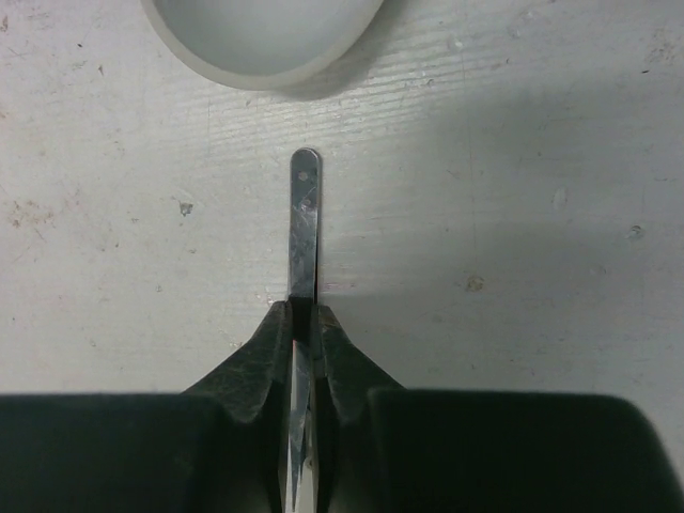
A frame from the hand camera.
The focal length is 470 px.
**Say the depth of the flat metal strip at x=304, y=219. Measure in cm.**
14.3

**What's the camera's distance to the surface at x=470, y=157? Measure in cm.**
13.0

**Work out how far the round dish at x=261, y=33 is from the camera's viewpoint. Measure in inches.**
5.2

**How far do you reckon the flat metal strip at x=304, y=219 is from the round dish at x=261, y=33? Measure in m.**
0.055

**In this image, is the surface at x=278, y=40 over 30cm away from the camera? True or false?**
False.

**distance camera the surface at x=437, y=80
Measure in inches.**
5.0

